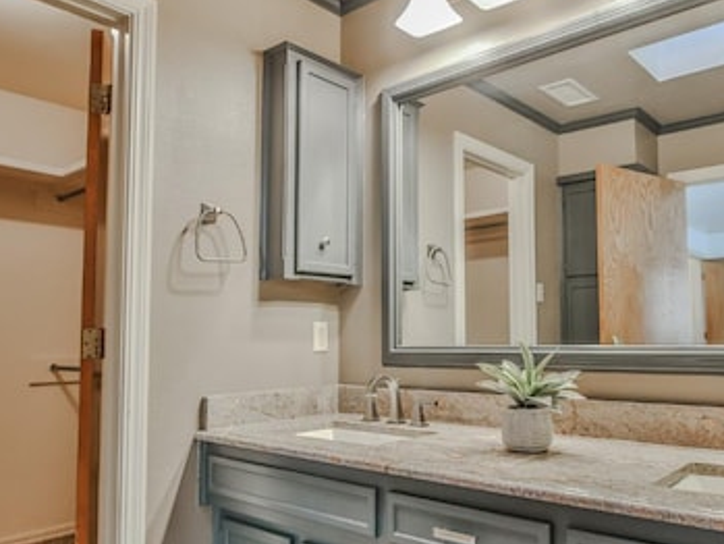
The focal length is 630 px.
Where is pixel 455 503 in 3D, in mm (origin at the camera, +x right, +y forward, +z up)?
(203, 1313, -495)

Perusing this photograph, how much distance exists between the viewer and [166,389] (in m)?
2.03

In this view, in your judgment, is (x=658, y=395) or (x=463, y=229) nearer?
(x=658, y=395)

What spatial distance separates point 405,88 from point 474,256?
2.28ft

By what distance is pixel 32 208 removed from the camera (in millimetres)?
3741

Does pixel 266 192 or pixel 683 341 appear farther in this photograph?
pixel 266 192

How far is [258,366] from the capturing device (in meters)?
2.26

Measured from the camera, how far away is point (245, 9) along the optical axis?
2.36 metres

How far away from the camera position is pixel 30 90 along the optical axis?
11.8 feet

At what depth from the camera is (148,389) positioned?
1982 mm

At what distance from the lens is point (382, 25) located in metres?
2.50

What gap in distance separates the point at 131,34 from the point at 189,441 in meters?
1.27

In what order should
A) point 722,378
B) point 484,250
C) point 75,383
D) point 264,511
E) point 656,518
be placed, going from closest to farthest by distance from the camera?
point 656,518, point 722,378, point 264,511, point 484,250, point 75,383

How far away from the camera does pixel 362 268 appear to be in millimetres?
2459

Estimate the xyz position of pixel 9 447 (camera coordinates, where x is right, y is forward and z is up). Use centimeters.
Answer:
(-182, 355, -93)

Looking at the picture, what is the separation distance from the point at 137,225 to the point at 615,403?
1.49 metres

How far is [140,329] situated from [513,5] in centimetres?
157

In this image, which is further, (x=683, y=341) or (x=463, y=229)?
(x=463, y=229)

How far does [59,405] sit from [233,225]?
2130mm

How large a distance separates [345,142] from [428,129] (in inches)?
12.8

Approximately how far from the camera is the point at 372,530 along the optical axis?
1.48m

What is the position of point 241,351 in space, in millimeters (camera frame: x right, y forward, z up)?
(-400, 2224, -276)

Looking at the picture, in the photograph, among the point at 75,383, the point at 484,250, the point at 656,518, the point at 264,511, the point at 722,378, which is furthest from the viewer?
the point at 75,383
